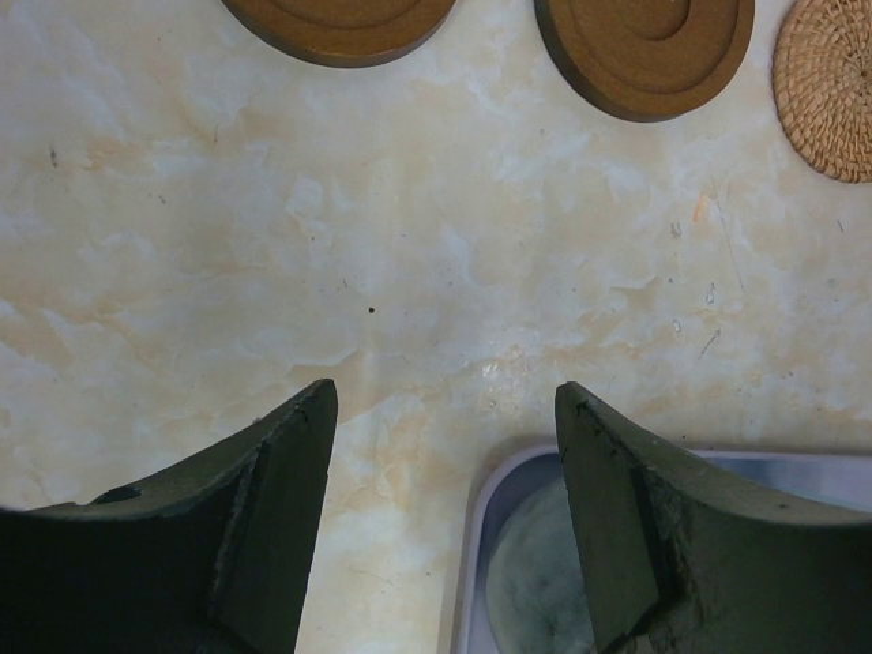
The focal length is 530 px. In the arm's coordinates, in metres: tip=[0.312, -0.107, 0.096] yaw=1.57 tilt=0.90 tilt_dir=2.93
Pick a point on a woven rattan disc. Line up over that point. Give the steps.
Woven rattan disc: pixel (822, 68)
Spot straight below the gripper: (399, 372)
Offset right in the image: about 0.217 m
Offset up in the image: about 0.151 m
Image right, in the arm's axes = (cos(yaw), sin(yaw)) = (cos(1.57), sin(1.57)) = (0.001, 1.000)
Image up, in the arm's axes = (-sin(yaw), cos(yaw)) = (-1.000, 0.001)
Move = offset right * image right + offset up * image up = 0.217 * (0.001, 1.000) + 0.151 * (-1.000, 0.001) = (-0.151, 0.217) m
New position = tip + move = (0.312, -0.107) + (-0.151, 0.217) = (0.161, 0.110) m
Length of the move = sqrt((-0.151)^2 + 0.217^2) = 0.264 m
Lined up already (within 0.02 m)? 0.264 >= 0.02, so no
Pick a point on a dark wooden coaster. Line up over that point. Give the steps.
Dark wooden coaster: pixel (646, 60)
Spot straight below the gripper: (399, 372)
Offset right in the image: about 0.111 m
Offset up in the image: about 0.140 m
Image right, in the arm's axes = (cos(yaw), sin(yaw)) = (cos(1.57), sin(1.57)) = (0.001, 1.000)
Image up, in the arm's axes = (-sin(yaw), cos(yaw)) = (-1.000, 0.001)
Move = offset right * image right + offset up * image up = 0.111 * (0.001, 1.000) + 0.140 * (-1.000, 0.001) = (-0.140, 0.111) m
New position = tip + move = (0.312, -0.107) + (-0.140, 0.111) = (0.172, 0.004) m
Length of the move = sqrt((-0.140)^2 + 0.111^2) = 0.179 m
Lined up already (within 0.02 m)? 0.179 >= 0.02, so no
